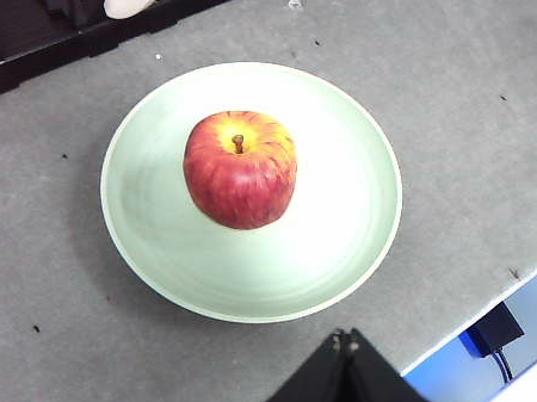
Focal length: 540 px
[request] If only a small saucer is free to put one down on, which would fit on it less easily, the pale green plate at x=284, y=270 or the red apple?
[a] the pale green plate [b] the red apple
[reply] a
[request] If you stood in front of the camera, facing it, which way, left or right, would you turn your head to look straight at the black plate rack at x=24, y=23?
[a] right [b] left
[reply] a
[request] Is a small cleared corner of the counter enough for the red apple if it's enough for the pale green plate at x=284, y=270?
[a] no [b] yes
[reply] b
